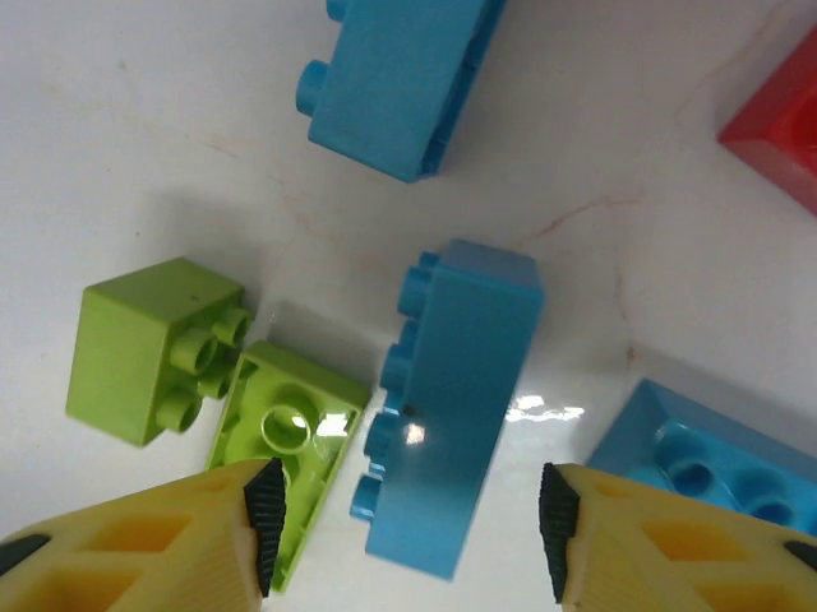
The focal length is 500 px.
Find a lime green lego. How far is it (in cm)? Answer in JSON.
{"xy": [162, 325], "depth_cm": 9.8}
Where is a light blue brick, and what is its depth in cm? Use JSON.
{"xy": [472, 300], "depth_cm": 8.5}
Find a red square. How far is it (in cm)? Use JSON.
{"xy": [772, 134], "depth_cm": 8.1}
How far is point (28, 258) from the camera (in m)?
0.14
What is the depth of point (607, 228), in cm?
10.7
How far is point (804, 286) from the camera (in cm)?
10.3
